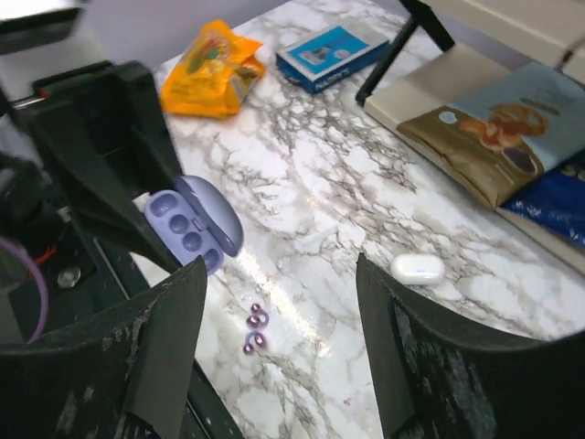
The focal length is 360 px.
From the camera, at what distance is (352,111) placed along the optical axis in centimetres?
62.3

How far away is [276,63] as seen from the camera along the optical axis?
27.08 inches

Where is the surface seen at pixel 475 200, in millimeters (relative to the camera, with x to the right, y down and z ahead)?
(262, -30, 516)

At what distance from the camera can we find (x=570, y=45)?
32.5 cm

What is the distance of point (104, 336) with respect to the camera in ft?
0.247

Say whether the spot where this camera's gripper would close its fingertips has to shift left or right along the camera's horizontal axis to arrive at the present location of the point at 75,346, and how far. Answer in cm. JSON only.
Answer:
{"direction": "left", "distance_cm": 3.5}

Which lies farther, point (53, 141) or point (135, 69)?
point (135, 69)

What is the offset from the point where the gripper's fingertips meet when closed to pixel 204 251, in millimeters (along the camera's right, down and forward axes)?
(-53, 0, 84)

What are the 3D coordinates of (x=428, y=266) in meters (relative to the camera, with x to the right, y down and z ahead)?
(0.165, 0.056, 0.443)

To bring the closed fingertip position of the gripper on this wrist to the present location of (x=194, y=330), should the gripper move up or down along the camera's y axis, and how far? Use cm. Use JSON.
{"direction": "down", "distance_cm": 2.0}

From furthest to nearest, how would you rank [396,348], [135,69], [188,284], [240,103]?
1. [240,103]
2. [135,69]
3. [188,284]
4. [396,348]

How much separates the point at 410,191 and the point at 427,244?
8.8cm

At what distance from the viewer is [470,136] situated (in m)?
0.511

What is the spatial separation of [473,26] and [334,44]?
0.346 meters

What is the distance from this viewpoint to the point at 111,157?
0.795 ft

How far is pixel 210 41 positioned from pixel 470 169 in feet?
1.548

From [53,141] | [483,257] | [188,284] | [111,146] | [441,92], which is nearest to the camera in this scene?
[188,284]

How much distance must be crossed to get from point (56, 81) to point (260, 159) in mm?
385

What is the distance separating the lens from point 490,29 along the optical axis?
0.366 m

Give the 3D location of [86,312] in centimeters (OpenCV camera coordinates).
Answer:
(-26.9, 11.7, 45.9)

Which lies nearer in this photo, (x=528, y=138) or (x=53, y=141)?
(x=53, y=141)

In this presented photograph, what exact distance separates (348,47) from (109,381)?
2.325 feet

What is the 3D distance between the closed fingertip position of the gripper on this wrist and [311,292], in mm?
320

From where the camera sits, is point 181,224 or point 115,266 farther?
point 115,266

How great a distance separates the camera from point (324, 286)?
0.462 metres

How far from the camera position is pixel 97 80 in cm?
20.7

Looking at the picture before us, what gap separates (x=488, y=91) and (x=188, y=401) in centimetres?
61.9
